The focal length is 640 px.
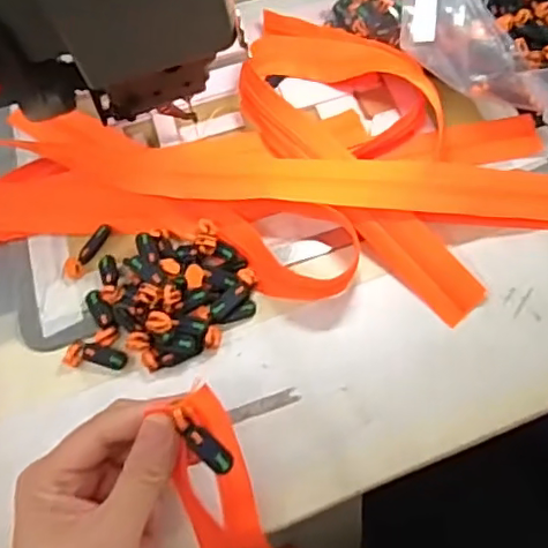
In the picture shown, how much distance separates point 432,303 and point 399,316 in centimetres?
2.2

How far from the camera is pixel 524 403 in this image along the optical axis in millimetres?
382

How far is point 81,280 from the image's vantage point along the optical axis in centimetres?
42.5

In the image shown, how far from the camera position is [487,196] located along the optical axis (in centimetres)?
41.7

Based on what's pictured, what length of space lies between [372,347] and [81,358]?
0.563 feet

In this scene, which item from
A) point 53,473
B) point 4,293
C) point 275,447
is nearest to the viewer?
point 53,473

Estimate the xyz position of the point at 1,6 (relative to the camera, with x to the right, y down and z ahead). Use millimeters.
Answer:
(-122, -120, 279)

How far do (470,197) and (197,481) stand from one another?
23.2 cm

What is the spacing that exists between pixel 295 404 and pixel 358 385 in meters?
0.037

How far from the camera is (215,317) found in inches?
15.88

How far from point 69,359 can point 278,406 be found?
0.415ft

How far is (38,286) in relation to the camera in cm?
42.8

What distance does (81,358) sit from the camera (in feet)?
1.336

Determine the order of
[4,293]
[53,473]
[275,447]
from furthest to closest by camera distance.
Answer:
[4,293] > [275,447] > [53,473]

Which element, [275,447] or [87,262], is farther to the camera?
[87,262]

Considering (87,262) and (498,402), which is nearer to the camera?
(498,402)

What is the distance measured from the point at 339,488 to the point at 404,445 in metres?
0.042

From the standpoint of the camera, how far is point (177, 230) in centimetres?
42.8

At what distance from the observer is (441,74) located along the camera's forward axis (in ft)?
1.286

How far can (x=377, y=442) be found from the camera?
380mm

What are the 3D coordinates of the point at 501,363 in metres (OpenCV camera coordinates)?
(0.135, 0.051, 0.390)

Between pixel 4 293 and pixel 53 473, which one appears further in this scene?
pixel 4 293

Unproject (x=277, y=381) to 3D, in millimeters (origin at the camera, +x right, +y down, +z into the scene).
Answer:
(3, 59, 398)
